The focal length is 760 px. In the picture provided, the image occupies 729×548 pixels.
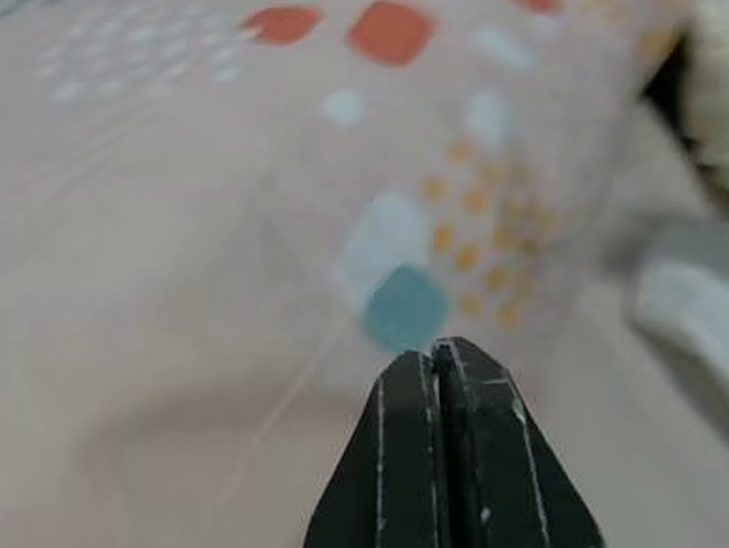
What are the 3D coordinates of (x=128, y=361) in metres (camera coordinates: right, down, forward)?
(-0.050, 0.019, 0.163)

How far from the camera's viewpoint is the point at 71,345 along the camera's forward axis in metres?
0.162

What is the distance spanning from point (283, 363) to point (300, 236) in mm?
34

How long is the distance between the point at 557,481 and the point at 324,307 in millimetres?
123

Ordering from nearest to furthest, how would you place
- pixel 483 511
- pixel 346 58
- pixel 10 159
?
1. pixel 483 511
2. pixel 10 159
3. pixel 346 58

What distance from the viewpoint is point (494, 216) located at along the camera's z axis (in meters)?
0.229

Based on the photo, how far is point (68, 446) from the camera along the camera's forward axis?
15.0 cm

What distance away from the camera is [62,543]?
0.140 m

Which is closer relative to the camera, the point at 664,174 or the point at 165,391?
the point at 165,391

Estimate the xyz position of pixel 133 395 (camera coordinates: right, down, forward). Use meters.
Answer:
(-0.048, 0.025, 0.159)

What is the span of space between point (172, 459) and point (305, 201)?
0.076 meters

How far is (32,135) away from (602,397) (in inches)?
8.62

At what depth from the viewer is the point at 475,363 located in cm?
9.2

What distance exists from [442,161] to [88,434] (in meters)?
0.124

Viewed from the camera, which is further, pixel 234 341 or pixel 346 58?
pixel 346 58

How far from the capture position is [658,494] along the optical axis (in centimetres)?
26.7

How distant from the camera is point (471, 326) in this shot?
0.219 meters

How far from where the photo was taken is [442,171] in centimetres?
22.4

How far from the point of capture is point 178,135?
0.204 meters

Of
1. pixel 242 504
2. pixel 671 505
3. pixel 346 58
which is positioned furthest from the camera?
pixel 671 505

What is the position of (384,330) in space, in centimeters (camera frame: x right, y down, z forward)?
(0.5, 1.5, 20.1)

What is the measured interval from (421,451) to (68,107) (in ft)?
0.568

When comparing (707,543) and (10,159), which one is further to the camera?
(707,543)
